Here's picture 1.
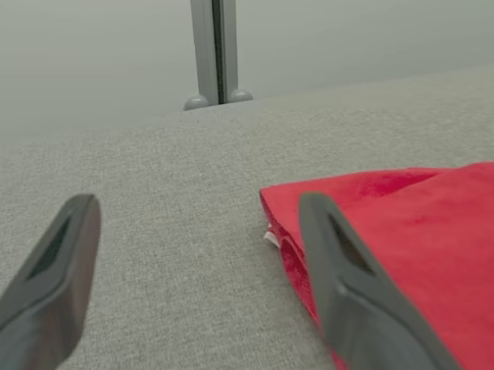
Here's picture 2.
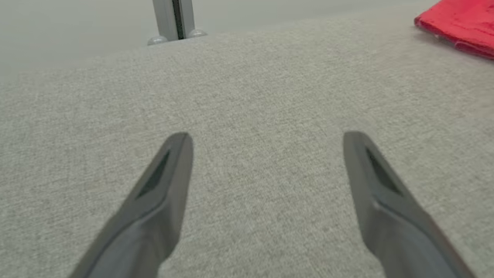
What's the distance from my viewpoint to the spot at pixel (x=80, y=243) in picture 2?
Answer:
About 15.7 centimetres from the camera.
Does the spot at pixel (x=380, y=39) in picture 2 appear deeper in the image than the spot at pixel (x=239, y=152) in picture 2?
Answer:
Yep.
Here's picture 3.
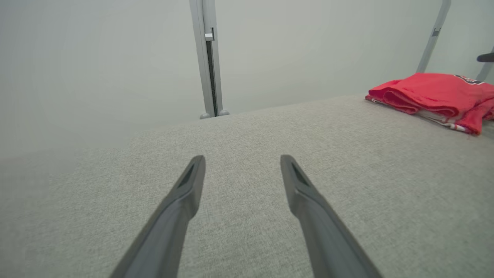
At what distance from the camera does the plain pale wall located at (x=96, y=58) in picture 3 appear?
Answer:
I'd say 49.0 centimetres.
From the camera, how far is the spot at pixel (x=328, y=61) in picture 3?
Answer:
It's about 72.9 centimetres away.
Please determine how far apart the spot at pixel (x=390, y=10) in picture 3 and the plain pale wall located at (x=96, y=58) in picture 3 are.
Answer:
Straight line: 100.7 centimetres.
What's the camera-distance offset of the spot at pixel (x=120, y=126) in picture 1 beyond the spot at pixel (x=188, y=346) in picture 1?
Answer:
Around 20.1 centimetres deeper.
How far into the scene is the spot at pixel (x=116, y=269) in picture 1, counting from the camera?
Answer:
Looks like 25.1 centimetres.
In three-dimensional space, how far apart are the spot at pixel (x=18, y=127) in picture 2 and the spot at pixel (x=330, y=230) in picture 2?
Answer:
Roughly 18.8 centimetres in a straight line.
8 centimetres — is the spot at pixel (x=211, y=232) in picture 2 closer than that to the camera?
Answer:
Nope.
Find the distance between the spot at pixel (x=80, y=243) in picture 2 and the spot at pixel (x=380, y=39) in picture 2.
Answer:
26.0 centimetres or so.
